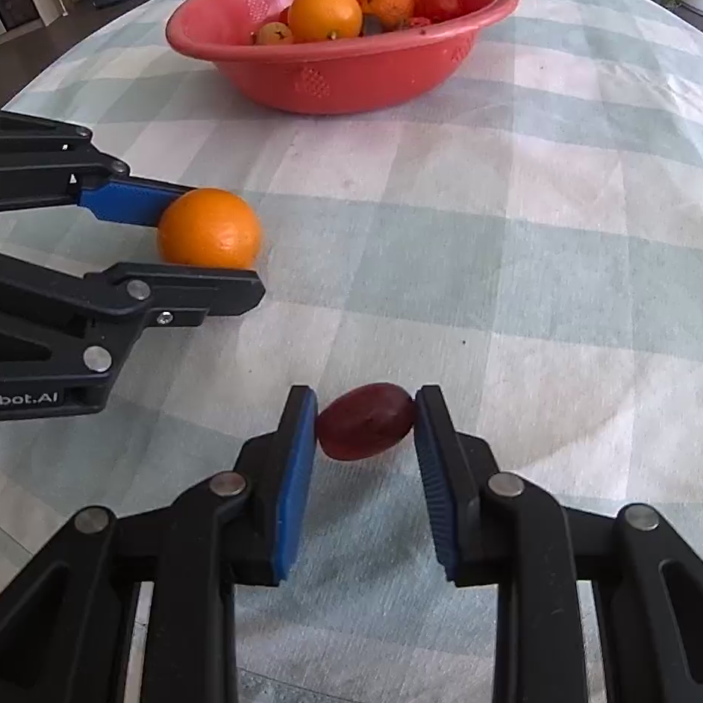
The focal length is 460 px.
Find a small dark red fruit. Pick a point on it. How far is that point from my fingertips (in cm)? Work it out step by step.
Where the fingertips would meet: pixel (366, 409), depth ≈ 12.9 cm
Small dark red fruit: pixel (371, 417), depth ≈ 11.2 cm
Forward = object depth − fingertip depth = 11.2 − 12.9 = -1.7 cm
Right of the fingertips ≈ 0.1 cm
Down from the fingertips ≈ -0.3 cm
Straight-line distance = √(forward² + right² + down²) = √((-1.7)² + 0.1² + (-0.3)²) = 1.7 cm
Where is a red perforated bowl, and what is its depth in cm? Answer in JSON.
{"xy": [396, 66], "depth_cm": 18.6}
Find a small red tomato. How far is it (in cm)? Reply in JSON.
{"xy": [437, 3], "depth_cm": 23.2}
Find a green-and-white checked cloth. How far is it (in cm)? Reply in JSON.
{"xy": [595, 235], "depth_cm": 17.0}
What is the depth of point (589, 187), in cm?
18.4
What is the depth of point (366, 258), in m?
0.18
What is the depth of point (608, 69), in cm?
24.1
